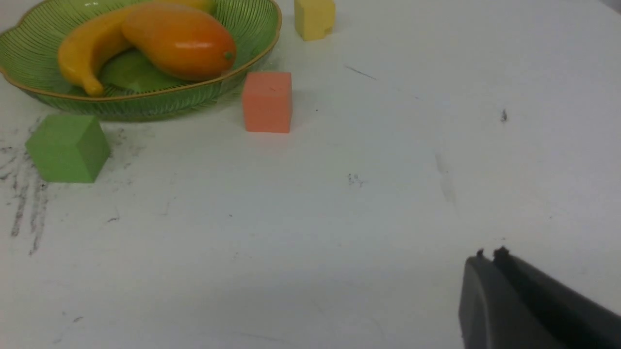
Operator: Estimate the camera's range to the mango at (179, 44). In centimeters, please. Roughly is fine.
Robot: 37 centimeters
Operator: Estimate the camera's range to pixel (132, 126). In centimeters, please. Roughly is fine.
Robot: 36 centimeters
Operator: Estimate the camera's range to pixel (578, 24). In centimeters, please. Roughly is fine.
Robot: 51 centimeters
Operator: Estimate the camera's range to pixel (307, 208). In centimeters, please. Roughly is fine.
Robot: 30 centimeters
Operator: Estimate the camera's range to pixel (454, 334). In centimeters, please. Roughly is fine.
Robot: 24 centimeters
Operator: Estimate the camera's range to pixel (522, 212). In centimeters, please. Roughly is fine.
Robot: 30 centimeters
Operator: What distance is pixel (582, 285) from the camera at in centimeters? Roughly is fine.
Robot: 26 centimeters
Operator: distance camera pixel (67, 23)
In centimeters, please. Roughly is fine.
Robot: 45 centimeters
